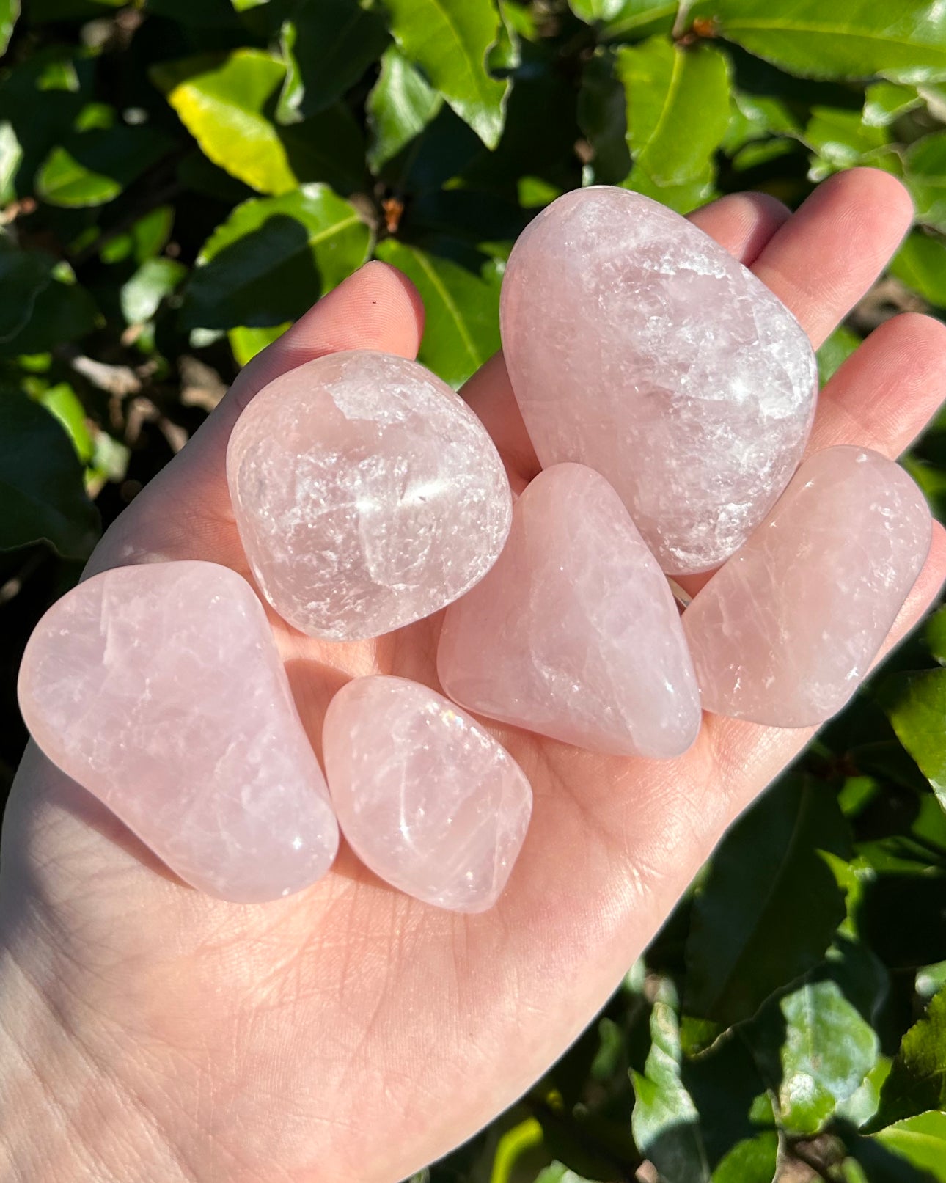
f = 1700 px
the large rose quartz stone near <658, 368> observed depth ... 248 mm
farther item, the spot at <235, 114> vs the spot at <459, 1014> ... the spot at <235, 114>
depth at the green leaf near <766, 901> ... 274 mm
the spot at <331, 382> depth from viewpoint ... 239 mm
estimated depth of the spot at <141, 917> ... 231 mm
